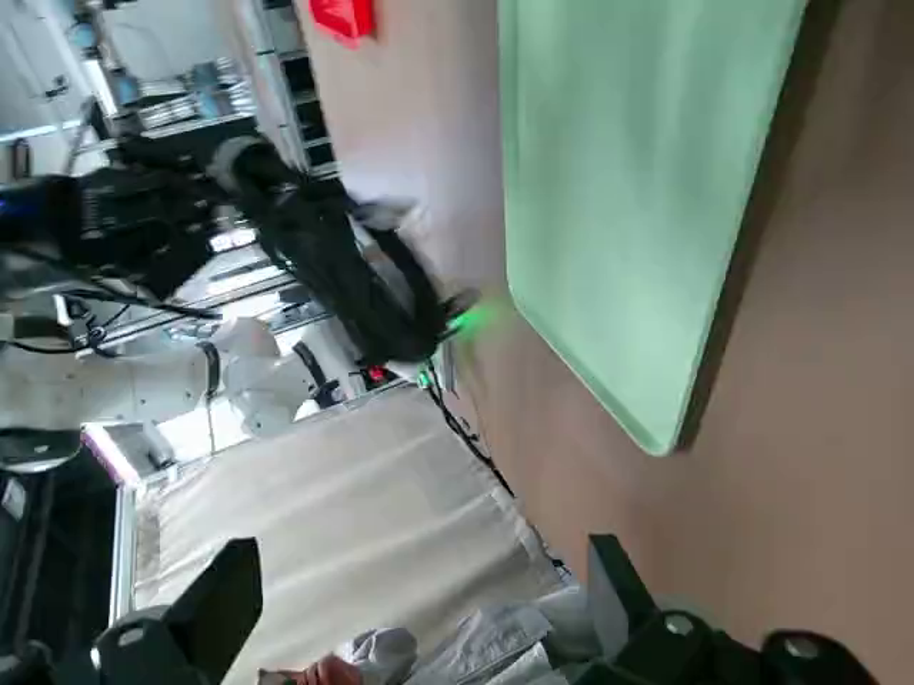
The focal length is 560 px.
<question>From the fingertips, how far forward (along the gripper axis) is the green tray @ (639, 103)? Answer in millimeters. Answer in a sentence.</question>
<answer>Along the tool axis, the green tray @ (639, 103) sits beyond the tool tip by 210mm.</answer>
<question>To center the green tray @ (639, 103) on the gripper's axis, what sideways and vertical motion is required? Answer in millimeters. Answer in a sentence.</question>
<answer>The in-plane displacement from the gripper axis to the green tray @ (639, 103) amounts to 120mm to the right and 182mm up.</answer>
